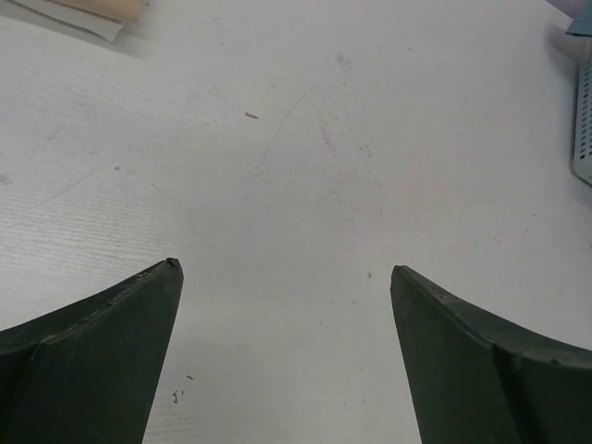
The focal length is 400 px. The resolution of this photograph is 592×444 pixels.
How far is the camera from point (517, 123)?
0.54m

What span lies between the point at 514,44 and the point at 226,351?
0.58 m

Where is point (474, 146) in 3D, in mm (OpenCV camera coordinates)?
(220, -93, 493)

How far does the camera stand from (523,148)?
537 millimetres

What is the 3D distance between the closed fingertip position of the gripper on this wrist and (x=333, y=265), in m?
0.23

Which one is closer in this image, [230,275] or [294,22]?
[230,275]

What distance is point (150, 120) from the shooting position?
12.63 inches

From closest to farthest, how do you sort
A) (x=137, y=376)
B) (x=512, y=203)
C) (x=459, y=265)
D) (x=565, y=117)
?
(x=137, y=376) → (x=459, y=265) → (x=512, y=203) → (x=565, y=117)

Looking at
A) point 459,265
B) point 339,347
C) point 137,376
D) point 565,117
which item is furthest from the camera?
point 565,117

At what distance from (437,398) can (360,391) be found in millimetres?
287

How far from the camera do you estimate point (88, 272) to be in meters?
0.28

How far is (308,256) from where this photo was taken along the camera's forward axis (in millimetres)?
363

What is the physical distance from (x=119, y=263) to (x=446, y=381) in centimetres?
25.8

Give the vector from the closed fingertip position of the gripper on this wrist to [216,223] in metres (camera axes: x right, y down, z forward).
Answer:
(-0.060, -0.018, 0.181)

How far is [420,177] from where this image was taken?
1.454 ft

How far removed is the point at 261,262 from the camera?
34.1 cm

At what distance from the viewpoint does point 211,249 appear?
32.4 cm

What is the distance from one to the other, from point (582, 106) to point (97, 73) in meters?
0.64

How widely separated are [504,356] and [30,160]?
312 millimetres

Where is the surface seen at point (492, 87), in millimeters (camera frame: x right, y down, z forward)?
(263, -179, 532)

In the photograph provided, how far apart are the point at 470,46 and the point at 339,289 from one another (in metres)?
0.38

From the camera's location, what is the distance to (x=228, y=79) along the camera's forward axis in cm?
35.8

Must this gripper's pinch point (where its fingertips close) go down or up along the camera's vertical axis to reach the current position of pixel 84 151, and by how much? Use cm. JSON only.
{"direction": "up", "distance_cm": 7.1}

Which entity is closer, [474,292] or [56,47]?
[56,47]

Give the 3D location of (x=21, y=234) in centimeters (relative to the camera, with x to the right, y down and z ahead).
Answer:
(-18.5, 0.8, 26.8)

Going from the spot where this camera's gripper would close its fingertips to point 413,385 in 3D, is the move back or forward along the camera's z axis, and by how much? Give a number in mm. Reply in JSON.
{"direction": "back", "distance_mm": 30}

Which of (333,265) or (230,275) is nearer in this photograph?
(230,275)
